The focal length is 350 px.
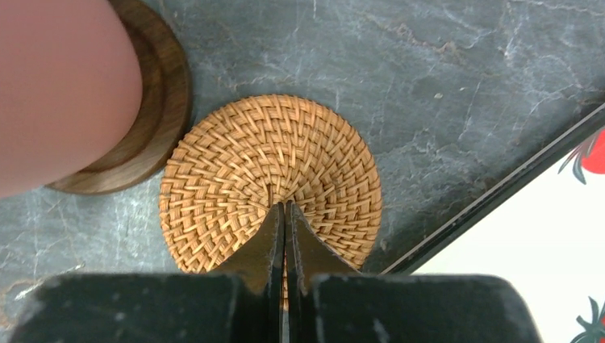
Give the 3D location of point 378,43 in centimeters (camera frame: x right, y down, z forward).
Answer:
(3.5, -5.8, 16.1)

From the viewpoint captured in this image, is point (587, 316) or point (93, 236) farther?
point (587, 316)

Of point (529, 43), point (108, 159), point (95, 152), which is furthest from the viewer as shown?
point (529, 43)

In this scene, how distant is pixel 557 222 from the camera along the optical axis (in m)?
0.171

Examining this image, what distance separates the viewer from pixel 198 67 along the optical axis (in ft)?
0.505

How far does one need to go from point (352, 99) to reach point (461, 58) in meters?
0.055

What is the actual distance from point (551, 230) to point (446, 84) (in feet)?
0.285

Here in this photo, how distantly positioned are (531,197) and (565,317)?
0.207 feet

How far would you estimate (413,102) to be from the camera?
0.537ft

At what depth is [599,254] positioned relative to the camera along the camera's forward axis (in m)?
0.174

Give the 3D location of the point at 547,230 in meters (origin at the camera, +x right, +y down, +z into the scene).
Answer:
(0.117, 0.028, 0.170)

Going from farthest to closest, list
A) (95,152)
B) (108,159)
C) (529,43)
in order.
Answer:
(529,43)
(108,159)
(95,152)

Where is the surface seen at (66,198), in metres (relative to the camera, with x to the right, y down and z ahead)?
(-0.106, 0.012, 0.152)

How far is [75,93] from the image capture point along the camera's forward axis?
8.7cm

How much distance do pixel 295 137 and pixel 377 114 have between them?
41 millimetres

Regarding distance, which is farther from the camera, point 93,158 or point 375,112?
point 375,112

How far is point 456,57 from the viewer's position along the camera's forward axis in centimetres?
16.4

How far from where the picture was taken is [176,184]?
0.490ft

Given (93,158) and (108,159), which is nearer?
(93,158)

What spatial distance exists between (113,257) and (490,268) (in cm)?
17.7

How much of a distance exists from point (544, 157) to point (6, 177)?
19.7 cm

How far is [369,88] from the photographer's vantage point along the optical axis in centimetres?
16.1

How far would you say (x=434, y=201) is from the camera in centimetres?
16.7
